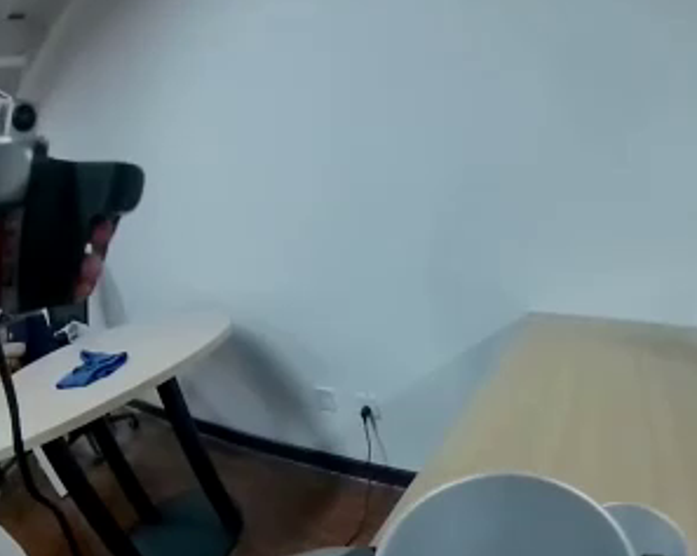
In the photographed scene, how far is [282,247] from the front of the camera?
1307 millimetres

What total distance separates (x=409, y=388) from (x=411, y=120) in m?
0.784

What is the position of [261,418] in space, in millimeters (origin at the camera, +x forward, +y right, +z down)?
(1649, -431, 620)

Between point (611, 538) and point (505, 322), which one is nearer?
point (611, 538)

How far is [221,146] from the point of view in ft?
4.618

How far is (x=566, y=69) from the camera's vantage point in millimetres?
696

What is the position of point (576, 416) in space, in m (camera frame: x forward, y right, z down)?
(0.365, 0.285, 0.171)

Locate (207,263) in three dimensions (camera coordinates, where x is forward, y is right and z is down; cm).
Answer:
(159.3, -58.2, -7.1)

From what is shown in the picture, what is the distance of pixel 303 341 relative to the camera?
1349 mm

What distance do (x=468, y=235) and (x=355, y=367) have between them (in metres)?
0.601

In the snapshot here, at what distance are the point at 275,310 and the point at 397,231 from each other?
1.972 feet

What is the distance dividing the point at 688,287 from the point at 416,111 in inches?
32.00

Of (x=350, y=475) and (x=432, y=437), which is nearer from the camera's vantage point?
(x=432, y=437)

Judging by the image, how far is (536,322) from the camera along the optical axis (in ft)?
2.432

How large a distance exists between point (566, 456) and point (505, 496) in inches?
12.04

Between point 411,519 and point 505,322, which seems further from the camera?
point 505,322

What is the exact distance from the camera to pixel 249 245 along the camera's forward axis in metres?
1.407

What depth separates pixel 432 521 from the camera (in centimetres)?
8.5

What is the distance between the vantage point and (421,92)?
0.921 meters

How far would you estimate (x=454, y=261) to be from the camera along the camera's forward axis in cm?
93.9

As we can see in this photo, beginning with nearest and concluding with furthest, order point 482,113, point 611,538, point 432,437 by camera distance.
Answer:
point 611,538, point 482,113, point 432,437

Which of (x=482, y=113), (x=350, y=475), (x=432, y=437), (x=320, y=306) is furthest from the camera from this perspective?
(x=350, y=475)

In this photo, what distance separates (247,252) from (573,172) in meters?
1.119
